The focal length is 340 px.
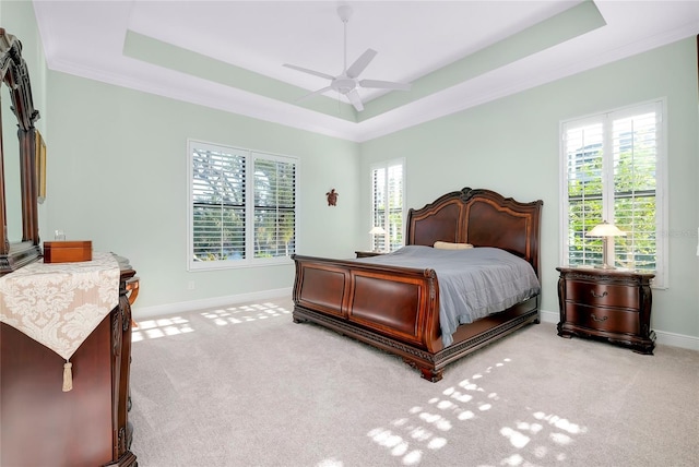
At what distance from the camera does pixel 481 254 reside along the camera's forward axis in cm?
398

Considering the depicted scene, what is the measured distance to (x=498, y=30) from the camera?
375 cm

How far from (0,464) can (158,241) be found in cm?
345

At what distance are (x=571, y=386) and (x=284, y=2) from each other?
4.12 meters

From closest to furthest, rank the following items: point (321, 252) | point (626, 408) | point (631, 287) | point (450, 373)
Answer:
1. point (626, 408)
2. point (450, 373)
3. point (631, 287)
4. point (321, 252)

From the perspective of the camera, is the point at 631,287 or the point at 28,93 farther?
the point at 631,287

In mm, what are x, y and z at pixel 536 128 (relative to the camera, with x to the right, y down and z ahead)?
(2310, -1300, 4168)

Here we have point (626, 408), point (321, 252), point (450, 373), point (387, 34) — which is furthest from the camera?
point (321, 252)

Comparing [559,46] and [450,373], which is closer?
[450,373]

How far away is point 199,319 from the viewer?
4.17 metres

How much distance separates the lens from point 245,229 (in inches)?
204

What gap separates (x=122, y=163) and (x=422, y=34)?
3908 millimetres

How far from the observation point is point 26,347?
1.30 m

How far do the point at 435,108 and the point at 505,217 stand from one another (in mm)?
2058

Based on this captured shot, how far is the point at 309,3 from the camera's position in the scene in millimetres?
3342

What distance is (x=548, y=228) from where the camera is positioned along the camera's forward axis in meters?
4.05

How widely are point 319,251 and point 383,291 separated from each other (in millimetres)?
3255

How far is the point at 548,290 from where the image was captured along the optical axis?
4027 millimetres

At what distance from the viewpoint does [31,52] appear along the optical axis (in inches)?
105

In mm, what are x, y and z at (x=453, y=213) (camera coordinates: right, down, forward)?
(1507, -292, 4883)

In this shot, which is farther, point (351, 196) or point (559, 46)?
point (351, 196)

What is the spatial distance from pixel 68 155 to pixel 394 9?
3922 mm

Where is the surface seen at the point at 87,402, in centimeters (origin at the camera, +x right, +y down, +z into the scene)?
(-108, 70, 139)
